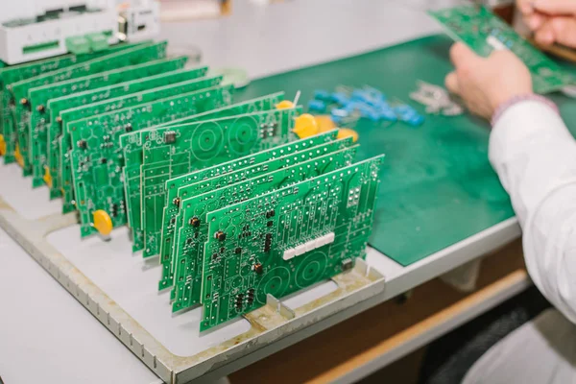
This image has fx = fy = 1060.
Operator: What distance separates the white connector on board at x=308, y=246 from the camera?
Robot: roughly 71.9 centimeters
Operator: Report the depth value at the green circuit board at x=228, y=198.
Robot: roughly 69.2 centimeters
